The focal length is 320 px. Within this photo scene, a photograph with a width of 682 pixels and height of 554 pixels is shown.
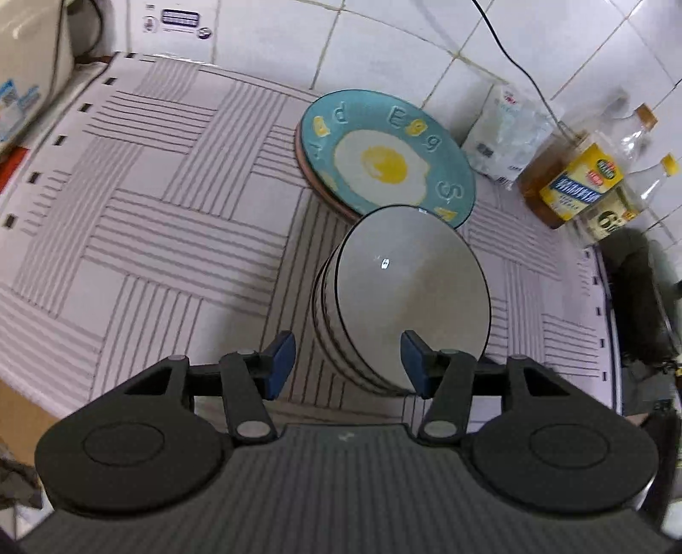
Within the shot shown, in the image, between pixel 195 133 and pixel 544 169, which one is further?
pixel 544 169

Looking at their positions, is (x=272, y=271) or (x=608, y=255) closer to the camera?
(x=272, y=271)

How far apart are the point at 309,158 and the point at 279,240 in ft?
0.25

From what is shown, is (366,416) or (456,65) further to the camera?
(456,65)

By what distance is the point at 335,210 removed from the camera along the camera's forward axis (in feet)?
0.98

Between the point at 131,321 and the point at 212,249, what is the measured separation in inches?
3.52

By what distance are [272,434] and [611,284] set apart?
71.3 centimetres

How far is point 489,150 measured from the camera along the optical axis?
0.36 m

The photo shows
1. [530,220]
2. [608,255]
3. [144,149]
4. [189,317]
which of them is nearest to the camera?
[189,317]

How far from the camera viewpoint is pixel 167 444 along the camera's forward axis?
0.05 meters

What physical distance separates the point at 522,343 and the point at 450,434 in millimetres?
313

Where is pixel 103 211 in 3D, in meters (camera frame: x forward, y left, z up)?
(0.215, 0.211, 0.054)

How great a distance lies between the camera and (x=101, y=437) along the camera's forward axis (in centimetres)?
4.8

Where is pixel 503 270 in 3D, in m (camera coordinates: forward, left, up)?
(0.343, -0.187, 0.004)

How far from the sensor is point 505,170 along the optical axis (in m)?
0.38

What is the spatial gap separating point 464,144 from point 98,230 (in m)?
0.44

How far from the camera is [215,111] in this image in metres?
0.29

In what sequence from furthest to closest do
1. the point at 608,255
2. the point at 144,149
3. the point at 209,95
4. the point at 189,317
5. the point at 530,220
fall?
the point at 608,255
the point at 530,220
the point at 209,95
the point at 144,149
the point at 189,317

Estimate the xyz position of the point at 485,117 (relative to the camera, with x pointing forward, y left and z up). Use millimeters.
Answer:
(351, -184, 204)

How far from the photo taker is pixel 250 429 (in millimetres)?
62

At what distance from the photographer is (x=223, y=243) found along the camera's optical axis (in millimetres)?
251

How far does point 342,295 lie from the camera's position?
6.28 inches

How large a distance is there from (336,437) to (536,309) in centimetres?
37.2
